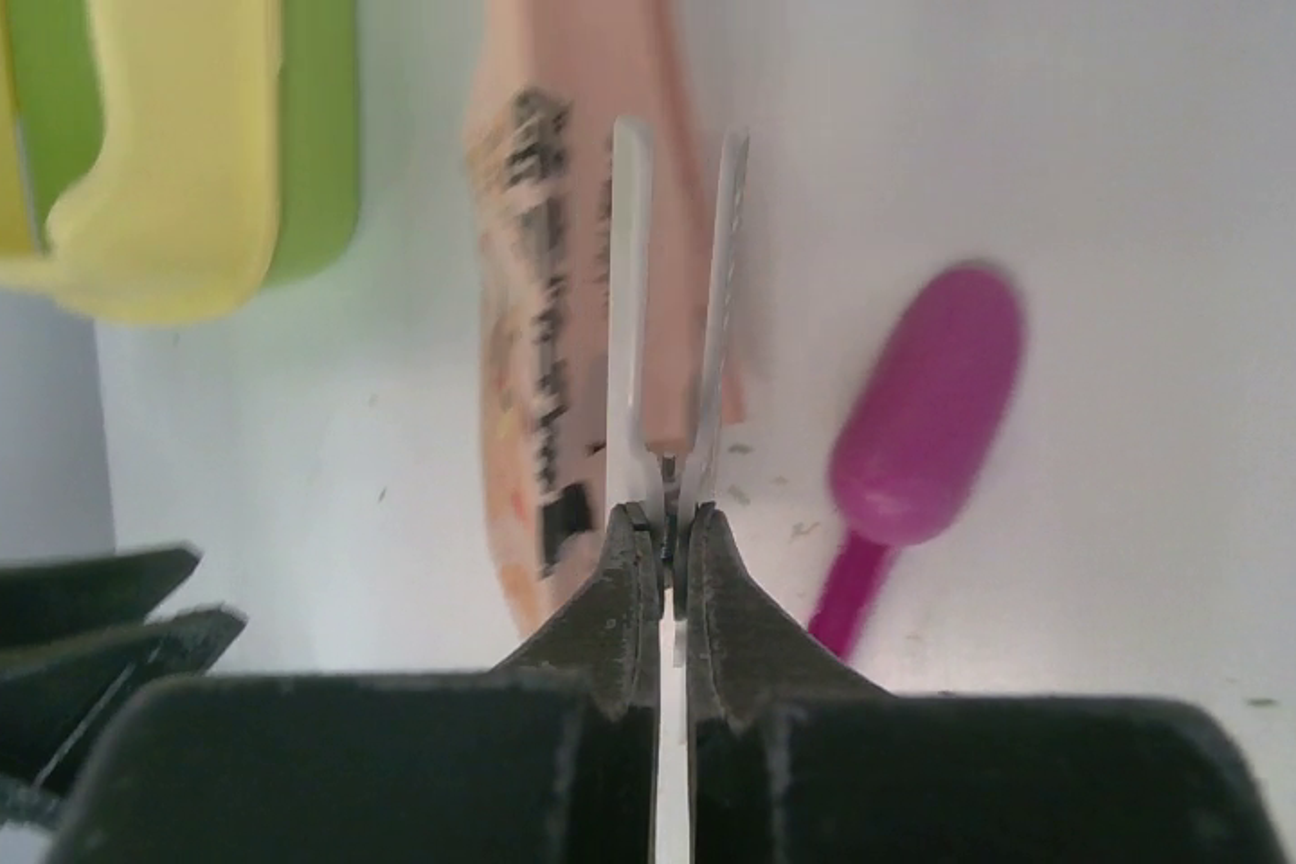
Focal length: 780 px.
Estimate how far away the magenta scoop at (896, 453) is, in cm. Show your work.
Actual span ≈ 5.5 cm
Opposite edges: (845, 427), (970, 491)
Span in the image = √((970 − 845)² + (491 − 427)²) = 140 px
Distance from the camera = focal length × actual span / span in the image = 780 × 5.5 / 140 = 30.6 cm
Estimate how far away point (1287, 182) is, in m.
0.261
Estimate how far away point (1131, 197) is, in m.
0.284
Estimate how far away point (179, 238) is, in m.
0.398
